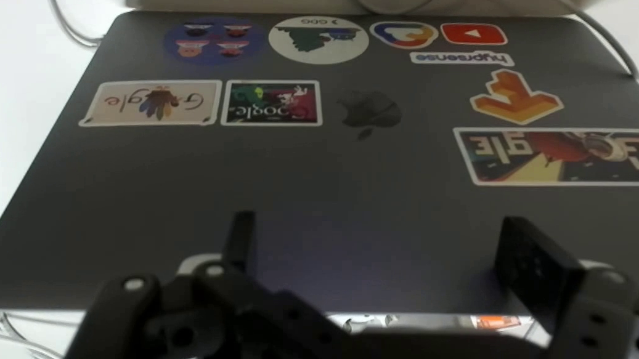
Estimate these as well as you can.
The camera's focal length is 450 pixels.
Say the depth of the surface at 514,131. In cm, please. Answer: 22.2
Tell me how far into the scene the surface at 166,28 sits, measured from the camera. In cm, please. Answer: 27.2
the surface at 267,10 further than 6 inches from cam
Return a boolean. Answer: True
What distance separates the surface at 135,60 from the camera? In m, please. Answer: 0.246
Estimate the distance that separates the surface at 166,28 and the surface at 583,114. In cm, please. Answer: 23.7
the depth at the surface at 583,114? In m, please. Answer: 0.234
